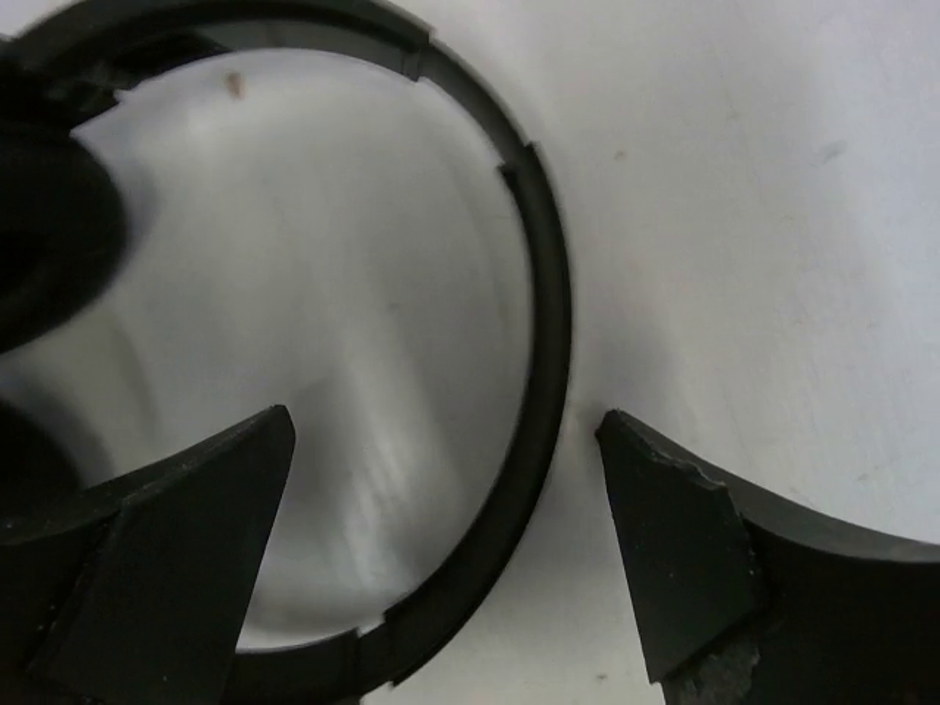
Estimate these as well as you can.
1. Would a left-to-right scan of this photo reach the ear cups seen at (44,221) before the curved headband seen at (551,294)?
Yes.
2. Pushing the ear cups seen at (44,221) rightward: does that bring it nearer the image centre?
Yes.
